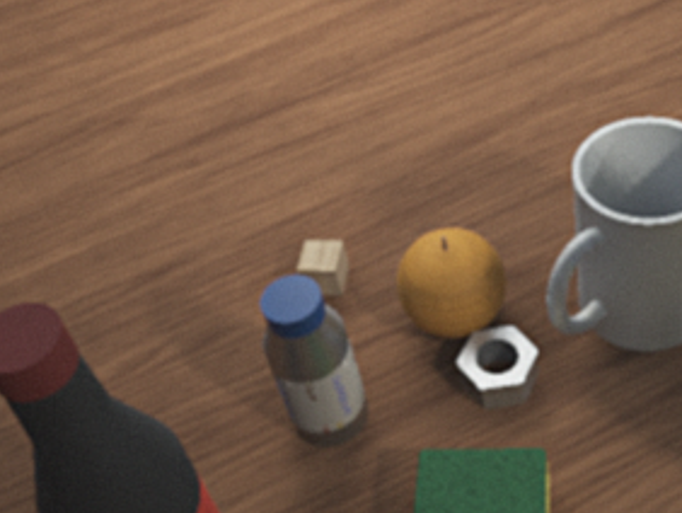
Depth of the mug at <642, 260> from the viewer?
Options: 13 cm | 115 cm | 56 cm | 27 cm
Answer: 56 cm
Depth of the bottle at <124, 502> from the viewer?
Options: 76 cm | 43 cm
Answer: 43 cm
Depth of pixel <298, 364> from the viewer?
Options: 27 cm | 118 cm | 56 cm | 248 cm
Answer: 56 cm
